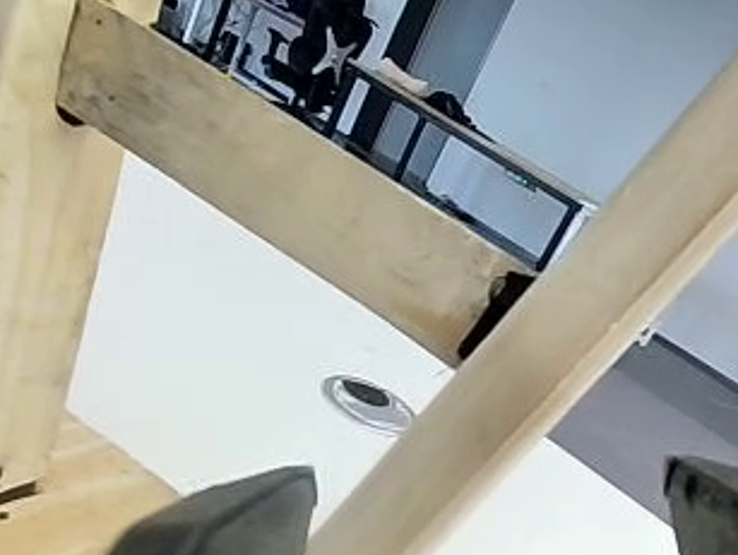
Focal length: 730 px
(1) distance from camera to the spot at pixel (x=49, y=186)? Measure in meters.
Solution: 0.187
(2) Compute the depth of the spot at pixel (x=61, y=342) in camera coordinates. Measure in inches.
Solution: 8.1
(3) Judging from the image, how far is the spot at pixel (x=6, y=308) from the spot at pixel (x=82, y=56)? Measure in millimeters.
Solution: 61
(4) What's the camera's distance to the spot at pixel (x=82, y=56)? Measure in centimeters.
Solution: 17.6
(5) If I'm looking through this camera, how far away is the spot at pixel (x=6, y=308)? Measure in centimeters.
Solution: 19.1
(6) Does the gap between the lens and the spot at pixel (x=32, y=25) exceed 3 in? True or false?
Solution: True
